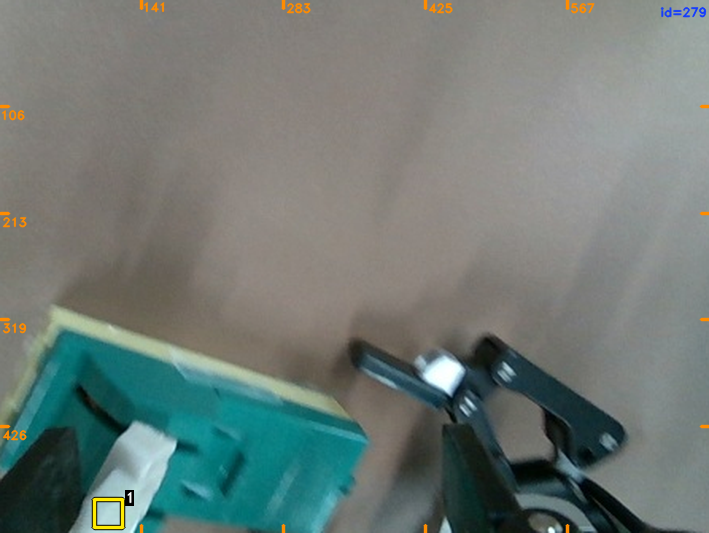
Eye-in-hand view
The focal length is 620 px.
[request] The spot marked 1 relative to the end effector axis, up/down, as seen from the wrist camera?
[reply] 0.006 m down.
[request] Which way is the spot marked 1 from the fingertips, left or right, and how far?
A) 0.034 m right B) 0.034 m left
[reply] B
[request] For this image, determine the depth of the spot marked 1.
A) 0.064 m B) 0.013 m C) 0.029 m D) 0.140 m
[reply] D
